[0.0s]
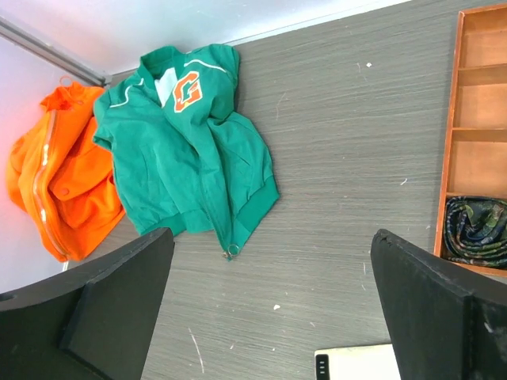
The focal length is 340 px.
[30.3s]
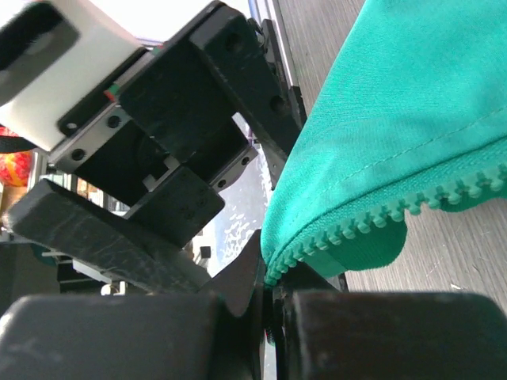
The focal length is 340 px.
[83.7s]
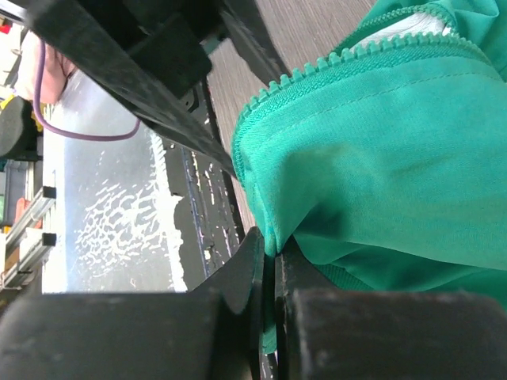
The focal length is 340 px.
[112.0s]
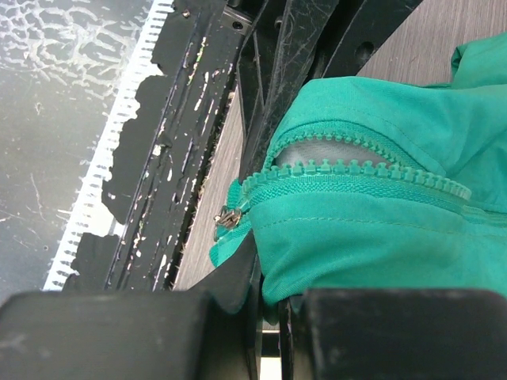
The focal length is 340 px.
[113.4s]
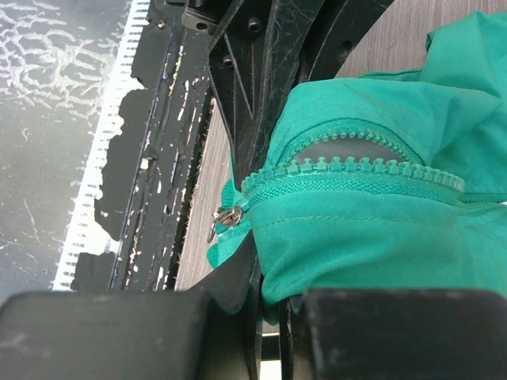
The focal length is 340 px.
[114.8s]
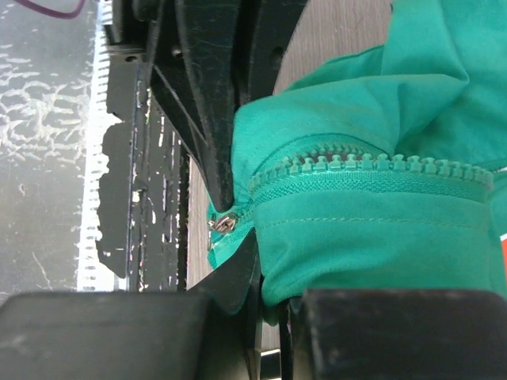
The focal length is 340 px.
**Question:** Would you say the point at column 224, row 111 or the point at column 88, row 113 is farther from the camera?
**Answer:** Given the point at column 224, row 111 and the point at column 88, row 113, the farther one from the lens is the point at column 88, row 113.

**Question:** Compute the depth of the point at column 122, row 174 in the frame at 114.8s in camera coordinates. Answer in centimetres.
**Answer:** In camera coordinates, the point at column 122, row 174 in the frame at 114.8s has a depth of 39.9cm.

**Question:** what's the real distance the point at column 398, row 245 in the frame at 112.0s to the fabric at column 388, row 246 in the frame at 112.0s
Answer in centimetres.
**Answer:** The real-world distance between the point at column 398, row 245 in the frame at 112.0s and the fabric at column 388, row 246 in the frame at 112.0s is approximately 0.3cm.

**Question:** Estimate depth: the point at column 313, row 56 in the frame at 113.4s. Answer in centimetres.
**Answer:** The camera is separated from the point at column 313, row 56 in the frame at 113.4s by 15.5cm.

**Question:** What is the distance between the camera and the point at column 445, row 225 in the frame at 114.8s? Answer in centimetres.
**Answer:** Along the camera's viewing axis, the point at column 445, row 225 in the frame at 114.8s is 8.4cm out.

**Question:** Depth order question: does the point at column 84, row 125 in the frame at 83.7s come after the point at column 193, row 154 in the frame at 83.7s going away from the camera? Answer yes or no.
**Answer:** yes

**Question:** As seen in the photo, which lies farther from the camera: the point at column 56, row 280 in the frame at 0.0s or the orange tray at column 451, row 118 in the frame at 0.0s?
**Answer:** Measured from the camera, the farther of the point at column 56, row 280 in the frame at 0.0s and the orange tray at column 451, row 118 in the frame at 0.0s is the orange tray at column 451, row 118 in the frame at 0.0s.

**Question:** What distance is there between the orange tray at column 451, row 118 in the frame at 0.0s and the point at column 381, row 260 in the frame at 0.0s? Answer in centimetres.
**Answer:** The orange tray at column 451, row 118 in the frame at 0.0s and the point at column 381, row 260 in the frame at 0.0s are 37.5cm apart.

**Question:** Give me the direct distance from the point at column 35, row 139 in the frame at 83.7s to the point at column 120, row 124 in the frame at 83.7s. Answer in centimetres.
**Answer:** The vector from the point at column 35, row 139 in the frame at 83.7s to the point at column 120, row 124 in the frame at 83.7s has a length of 136.3cm.

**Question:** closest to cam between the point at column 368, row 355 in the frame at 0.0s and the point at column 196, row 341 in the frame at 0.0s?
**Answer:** Checking the point at column 368, row 355 in the frame at 0.0s against the point at column 196, row 341 in the frame at 0.0s, the one with less depth is the point at column 368, row 355 in the frame at 0.0s.

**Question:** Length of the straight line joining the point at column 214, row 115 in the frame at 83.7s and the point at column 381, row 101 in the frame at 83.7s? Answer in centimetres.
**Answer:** Measured point to point, the point at column 214, row 115 in the frame at 83.7s and the point at column 381, row 101 in the frame at 83.7s are 38.1cm apart.

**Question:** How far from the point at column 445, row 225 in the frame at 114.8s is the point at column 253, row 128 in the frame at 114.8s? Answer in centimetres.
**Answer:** Going straight from the point at column 253, row 128 in the frame at 114.8s to the point at column 445, row 225 in the frame at 114.8s covers 8.6cm.

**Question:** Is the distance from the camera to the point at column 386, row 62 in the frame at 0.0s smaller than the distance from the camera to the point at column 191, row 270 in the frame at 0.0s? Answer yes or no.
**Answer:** yes

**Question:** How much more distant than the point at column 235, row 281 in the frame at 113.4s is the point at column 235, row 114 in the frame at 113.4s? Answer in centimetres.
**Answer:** Relative to the camera, the point at column 235, row 114 in the frame at 113.4s is deeper than the point at column 235, row 281 in the frame at 113.4s by 10.0cm.

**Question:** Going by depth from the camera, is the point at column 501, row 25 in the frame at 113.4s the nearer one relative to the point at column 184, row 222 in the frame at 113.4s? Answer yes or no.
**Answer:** yes

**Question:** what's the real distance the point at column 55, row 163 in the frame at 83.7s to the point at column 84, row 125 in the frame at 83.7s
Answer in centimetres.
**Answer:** In the real scene, the point at column 55, row 163 in the frame at 83.7s and the point at column 84, row 125 in the frame at 83.7s are separated by 15.4cm, point to point.

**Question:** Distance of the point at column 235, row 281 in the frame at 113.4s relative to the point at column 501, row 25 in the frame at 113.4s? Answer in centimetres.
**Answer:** The point at column 501, row 25 in the frame at 113.4s and the point at column 235, row 281 in the frame at 113.4s sit about 33.3cm from each other.

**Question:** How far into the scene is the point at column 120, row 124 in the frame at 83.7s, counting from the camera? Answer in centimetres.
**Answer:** From where the picture was taken, the point at column 120, row 124 in the frame at 83.7s is about 64.0cm away.

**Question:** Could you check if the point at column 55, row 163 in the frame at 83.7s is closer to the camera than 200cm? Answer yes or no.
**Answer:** yes

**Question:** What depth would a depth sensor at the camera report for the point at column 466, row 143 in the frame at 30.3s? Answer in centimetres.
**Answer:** Seen from the camera, the point at column 466, row 143 in the frame at 30.3s lies at a depth of 8.4cm.

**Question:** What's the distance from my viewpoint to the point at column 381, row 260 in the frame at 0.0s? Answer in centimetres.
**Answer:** The point at column 381, row 260 in the frame at 0.0s lies at roughly 13.1cm from the camera.

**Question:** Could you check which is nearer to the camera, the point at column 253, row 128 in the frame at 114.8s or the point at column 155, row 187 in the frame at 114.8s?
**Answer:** Looking at the point at column 253, row 128 in the frame at 114.8s and the point at column 155, row 187 in the frame at 114.8s, what sits nearer the lens is the point at column 253, row 128 in the frame at 114.8s.

